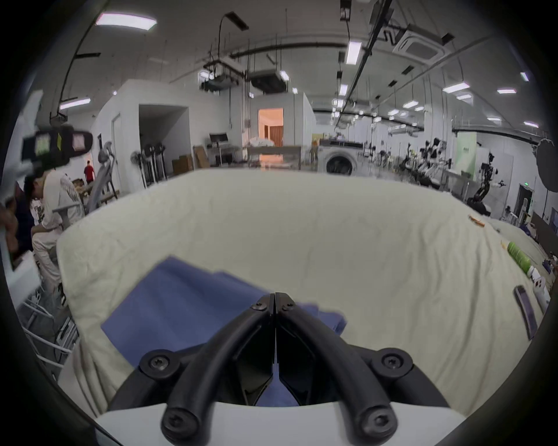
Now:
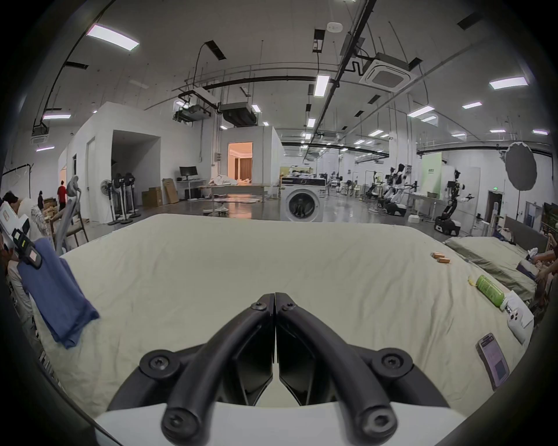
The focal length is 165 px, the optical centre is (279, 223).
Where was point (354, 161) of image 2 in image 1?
[387, 131]
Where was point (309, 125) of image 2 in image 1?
[341, 92]
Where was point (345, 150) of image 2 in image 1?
[378, 120]
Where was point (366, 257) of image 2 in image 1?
[414, 205]
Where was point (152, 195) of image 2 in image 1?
[183, 163]
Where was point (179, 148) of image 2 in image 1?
[208, 117]
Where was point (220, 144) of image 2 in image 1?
[250, 111]
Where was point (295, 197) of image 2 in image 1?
[332, 159]
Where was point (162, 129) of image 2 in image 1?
[189, 99]
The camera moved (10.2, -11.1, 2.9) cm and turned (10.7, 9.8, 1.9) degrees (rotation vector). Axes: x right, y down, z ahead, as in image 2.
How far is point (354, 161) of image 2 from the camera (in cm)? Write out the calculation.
Same point in image 1: (387, 131)
Lens distortion: too large to triangulate
Depth by eye ~ 738.0 cm
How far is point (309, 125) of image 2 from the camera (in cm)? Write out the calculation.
Same point in image 1: (341, 92)
Lens distortion: too large to triangulate
Depth by eye ~ 686.6 cm
